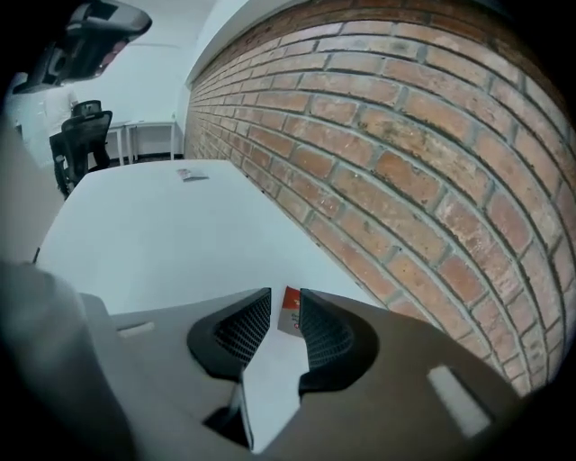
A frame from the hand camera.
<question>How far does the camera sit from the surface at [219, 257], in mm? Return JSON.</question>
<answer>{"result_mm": 213}</answer>
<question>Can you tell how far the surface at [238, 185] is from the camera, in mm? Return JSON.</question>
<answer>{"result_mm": 414}</answer>
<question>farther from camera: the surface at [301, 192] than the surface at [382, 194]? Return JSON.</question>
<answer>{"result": true}</answer>
